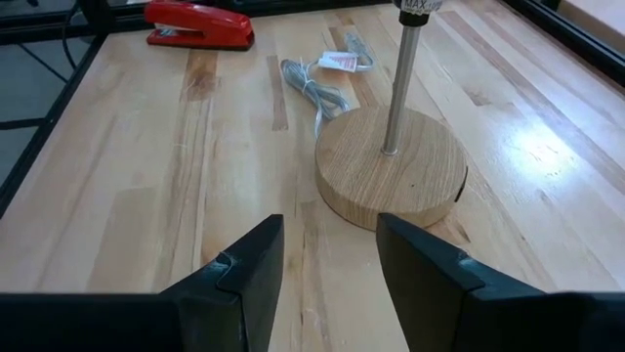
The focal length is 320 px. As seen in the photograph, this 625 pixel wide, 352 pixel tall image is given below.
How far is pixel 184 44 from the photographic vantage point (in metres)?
0.509

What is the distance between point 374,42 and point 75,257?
1.548 feet

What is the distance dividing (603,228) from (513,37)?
346 millimetres

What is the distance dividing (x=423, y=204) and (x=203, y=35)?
431 mm

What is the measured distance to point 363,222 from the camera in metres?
0.276

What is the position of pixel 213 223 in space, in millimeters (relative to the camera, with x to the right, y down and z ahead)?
(-91, 48, 296)

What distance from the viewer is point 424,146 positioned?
302 millimetres

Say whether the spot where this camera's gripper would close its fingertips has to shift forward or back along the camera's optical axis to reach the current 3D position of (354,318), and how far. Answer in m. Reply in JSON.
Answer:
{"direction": "forward", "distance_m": 0.127}

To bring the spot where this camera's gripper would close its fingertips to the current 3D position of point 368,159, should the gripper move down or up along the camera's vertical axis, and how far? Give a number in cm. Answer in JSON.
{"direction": "up", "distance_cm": 3.0}

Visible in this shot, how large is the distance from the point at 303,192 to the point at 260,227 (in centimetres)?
22.2

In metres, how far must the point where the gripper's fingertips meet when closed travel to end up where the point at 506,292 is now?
0.057

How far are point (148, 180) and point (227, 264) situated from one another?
305 mm

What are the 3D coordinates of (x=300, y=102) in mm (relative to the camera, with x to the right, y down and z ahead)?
(-14, -89, 409)

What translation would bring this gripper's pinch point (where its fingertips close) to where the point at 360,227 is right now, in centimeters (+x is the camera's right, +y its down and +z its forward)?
(3.4, 3.1, 17.7)

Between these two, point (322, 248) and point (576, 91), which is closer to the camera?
point (322, 248)

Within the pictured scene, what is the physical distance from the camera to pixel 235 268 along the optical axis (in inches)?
2.65

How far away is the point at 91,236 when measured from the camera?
0.957 feet

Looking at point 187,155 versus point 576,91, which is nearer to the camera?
point 187,155

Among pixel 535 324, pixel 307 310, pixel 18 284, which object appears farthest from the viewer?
pixel 18 284

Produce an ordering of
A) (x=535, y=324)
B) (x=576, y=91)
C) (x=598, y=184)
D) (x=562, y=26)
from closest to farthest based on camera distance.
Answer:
(x=535, y=324) → (x=598, y=184) → (x=576, y=91) → (x=562, y=26)

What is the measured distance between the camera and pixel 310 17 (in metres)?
0.568

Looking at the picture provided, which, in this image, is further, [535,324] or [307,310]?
[307,310]

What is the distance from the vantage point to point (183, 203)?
1.022 ft

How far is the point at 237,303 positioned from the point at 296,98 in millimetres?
377

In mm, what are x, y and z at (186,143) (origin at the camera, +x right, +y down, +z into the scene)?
(-145, -33, 368)

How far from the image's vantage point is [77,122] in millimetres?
401

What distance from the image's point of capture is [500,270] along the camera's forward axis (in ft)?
0.836
